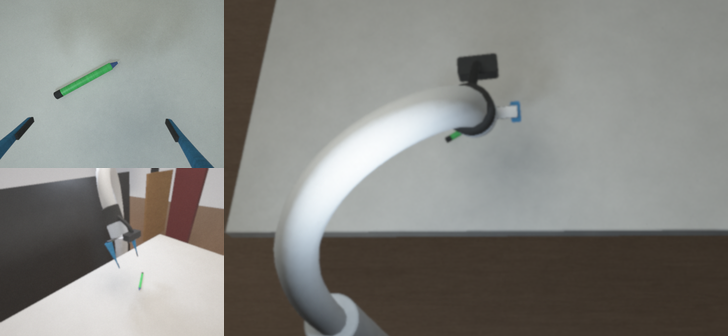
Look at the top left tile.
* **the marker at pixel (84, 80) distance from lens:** 0.199 metres
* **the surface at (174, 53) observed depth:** 0.220 metres
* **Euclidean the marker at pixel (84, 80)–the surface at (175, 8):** 0.189 metres
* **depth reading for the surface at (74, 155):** 0.201 metres
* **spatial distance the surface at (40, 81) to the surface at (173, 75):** 0.206 metres
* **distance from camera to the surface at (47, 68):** 0.210 metres
